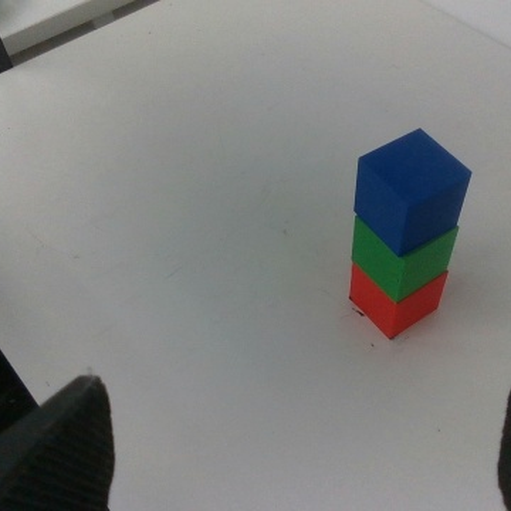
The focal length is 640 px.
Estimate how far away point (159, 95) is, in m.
0.669
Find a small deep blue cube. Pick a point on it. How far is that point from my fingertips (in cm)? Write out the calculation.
Where the fingertips would meet: pixel (308, 425), depth: about 11.9 cm
Small deep blue cube: pixel (412, 176), depth: about 38.4 cm
Forward = object depth - fingertip depth = 38.4 - 11.9 = 26.5 cm
Right of the fingertips: about 7.7 cm
Down from the fingertips: about -7.8 cm
Total distance = sqrt(forward^2 + right^2 + down^2) = sqrt(26.5^2 + 7.7^2 + (-7.8)^2) = 28.7 cm
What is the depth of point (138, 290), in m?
0.528
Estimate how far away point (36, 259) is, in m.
0.551
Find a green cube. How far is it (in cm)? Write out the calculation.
Position in the image: (400, 274)
Opposite edges: (353, 257), (447, 265)
Apparent size = sqrt((447 - 353)^2 + (265 - 257)^2) = 94 px
Physical size: about 6.6 cm
Depth = focal length * physical size / apparent size = 640 * 6.6 / 94 = 44.9 cm
